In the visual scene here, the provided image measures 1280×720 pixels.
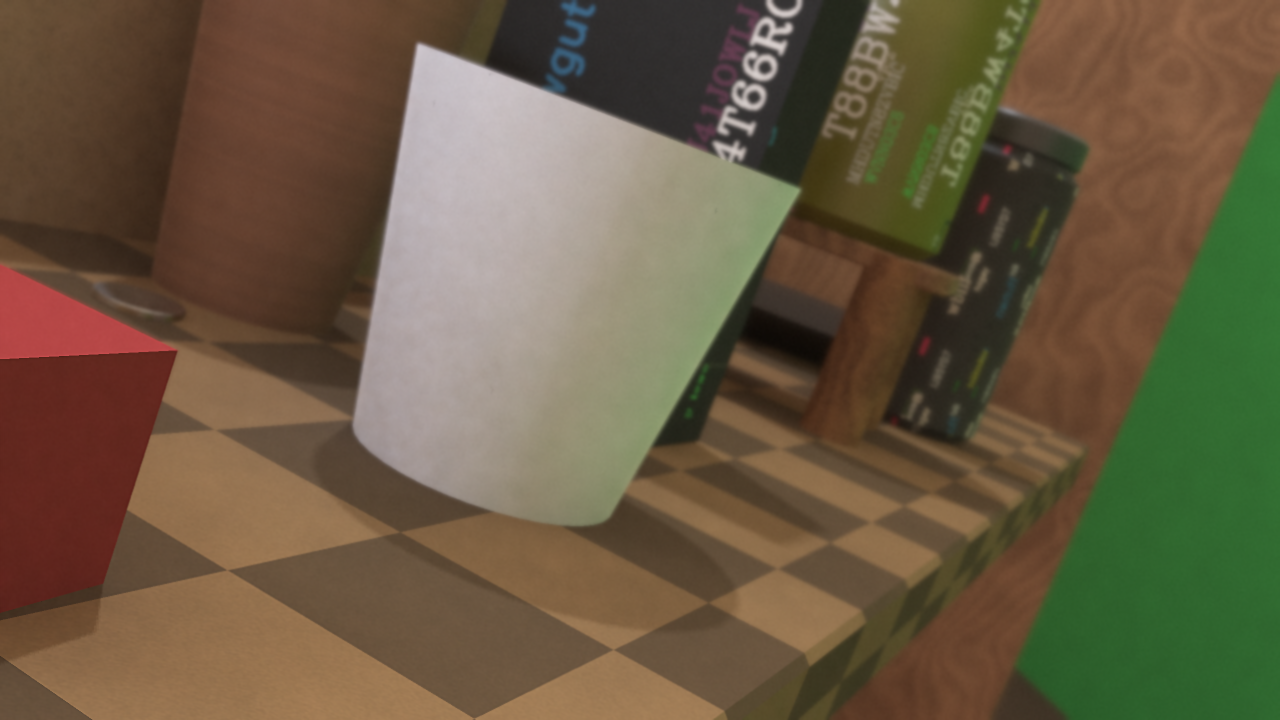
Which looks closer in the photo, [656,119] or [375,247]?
[656,119]

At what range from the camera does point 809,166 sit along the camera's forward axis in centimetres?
49.4

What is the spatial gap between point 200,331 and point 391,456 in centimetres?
7.7

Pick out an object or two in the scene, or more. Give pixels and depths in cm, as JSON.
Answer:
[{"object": "cup", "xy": [545, 291], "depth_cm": 25.3}]

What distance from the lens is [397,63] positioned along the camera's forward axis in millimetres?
332

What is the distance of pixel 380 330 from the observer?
0.274m

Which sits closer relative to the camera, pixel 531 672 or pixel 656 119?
pixel 531 672

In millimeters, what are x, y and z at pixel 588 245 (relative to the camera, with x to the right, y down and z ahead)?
(-10, -22, 250)

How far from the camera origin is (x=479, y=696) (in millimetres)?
186

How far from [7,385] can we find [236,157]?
0.638ft

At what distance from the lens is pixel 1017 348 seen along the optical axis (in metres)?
0.876

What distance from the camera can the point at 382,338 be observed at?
0.273m

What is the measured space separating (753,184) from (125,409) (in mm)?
132

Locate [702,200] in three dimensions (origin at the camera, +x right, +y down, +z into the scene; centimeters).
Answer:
(1.2, -3.0, 25.2)

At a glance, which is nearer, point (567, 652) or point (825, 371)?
point (567, 652)

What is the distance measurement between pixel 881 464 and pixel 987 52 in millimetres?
157

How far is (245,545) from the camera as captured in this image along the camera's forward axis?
0.207 m

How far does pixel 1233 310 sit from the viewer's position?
123.06 inches
